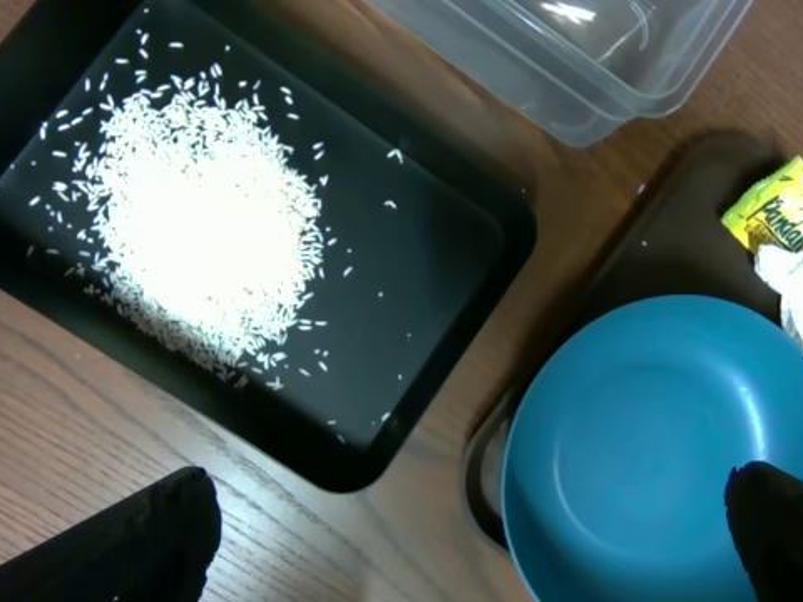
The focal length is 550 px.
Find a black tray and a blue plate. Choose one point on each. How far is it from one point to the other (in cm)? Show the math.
Black tray: pixel (437, 251), depth ≈ 32.5 cm
Blue plate: pixel (678, 393), depth ≈ 34.0 cm
Gap in the image plane ≈ 17.4 cm
Depth gap = 34.0 − 32.5 = 1.5 cm
Total distance = √(gap in the image plane² + depth gap²) = √(17.4² + 1.5²) = 17.5 cm
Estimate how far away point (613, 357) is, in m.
0.33
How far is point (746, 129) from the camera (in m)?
0.36
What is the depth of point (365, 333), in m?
0.32
